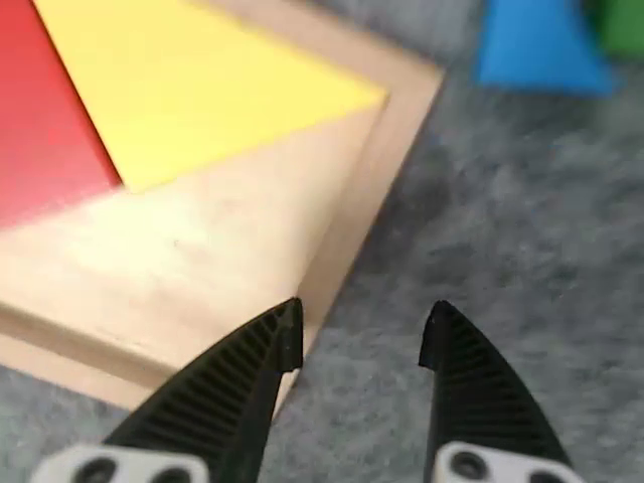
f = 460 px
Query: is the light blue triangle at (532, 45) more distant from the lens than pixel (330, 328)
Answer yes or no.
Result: no
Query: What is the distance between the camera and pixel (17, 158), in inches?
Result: 4.8 inches
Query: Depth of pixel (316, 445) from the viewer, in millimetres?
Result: 153 millimetres
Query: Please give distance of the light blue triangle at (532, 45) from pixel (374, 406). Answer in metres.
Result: 0.113 metres
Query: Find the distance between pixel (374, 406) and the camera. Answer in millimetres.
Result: 149 millimetres
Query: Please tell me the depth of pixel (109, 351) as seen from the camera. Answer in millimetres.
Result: 142 millimetres
